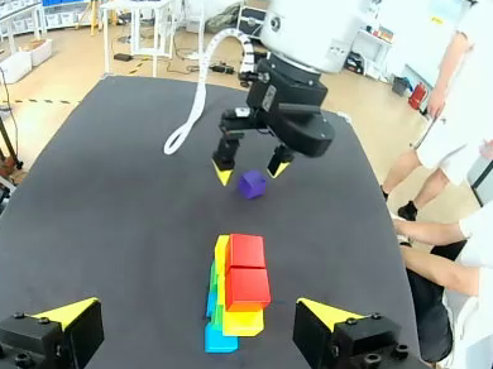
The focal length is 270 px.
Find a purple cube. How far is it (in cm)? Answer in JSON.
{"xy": [252, 186], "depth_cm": 39.3}
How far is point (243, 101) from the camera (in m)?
0.596
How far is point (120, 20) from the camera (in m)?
2.897
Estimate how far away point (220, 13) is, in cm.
292.8
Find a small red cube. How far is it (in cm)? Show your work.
Location: (245, 282)
Edge pixels: (225, 289), (269, 289)
Span in the image = 269 - 225 = 44 px
True span ~ 3.5 cm
Depth = focal length * true span / span in the image = 270 * 3.5 / 44 = 21.5 cm
